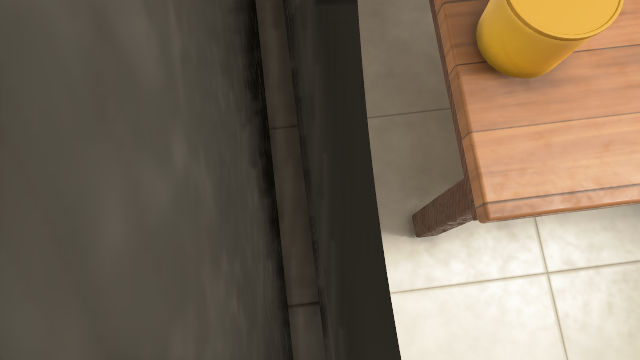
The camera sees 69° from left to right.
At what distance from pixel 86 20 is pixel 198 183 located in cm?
21.7

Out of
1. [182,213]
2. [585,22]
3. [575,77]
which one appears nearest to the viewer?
[182,213]

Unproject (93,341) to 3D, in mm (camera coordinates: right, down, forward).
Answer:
(-97, 69, 198)

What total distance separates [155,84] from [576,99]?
2.547 feet

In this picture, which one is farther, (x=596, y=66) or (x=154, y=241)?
(x=596, y=66)

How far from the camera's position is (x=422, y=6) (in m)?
1.722

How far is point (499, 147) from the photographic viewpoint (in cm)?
81.8

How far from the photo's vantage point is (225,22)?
2.518 feet

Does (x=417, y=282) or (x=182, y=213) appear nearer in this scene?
(x=182, y=213)

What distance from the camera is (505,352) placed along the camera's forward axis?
145.3cm

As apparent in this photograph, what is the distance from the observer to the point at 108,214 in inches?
8.96

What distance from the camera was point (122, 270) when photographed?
0.775 ft

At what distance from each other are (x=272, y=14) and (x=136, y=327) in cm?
162.0

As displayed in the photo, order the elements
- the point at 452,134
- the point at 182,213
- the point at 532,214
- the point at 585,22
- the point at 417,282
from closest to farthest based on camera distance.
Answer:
the point at 182,213 → the point at 585,22 → the point at 532,214 → the point at 417,282 → the point at 452,134

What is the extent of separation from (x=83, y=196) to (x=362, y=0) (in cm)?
168.5

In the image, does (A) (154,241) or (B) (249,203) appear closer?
(A) (154,241)

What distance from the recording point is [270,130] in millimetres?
1609

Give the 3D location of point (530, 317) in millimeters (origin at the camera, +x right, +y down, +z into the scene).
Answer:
(671, 438, 1477)

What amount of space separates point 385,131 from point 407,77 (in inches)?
8.68

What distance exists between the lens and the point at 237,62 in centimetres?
87.4

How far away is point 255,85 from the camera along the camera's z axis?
1239 mm

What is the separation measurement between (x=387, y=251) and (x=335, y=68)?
1.524m

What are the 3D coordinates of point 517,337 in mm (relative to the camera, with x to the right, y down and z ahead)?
(624, 497, 1463)
